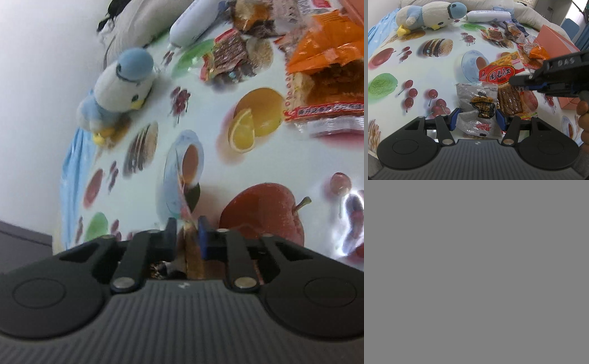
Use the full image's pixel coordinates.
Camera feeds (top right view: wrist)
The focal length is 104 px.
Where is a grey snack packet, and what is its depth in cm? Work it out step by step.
Pixel: (478, 99)
Edges: (478, 135), (479, 81)
Apparent size = √((479 - 478)² + (135 - 81)²) = 54 px
Real size ≈ 8.1 cm
Distance = focal length × real size / apparent size = 104 × 8.1 / 54 = 15.6 cm
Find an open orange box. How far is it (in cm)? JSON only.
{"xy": [551, 39], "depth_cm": 27.9}
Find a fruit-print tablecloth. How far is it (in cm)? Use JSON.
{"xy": [437, 72], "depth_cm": 20.6}
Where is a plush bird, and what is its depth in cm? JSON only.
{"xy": [430, 15], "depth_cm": 24.7}
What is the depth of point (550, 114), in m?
0.20
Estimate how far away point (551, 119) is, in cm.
19.2
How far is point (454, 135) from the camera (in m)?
0.13
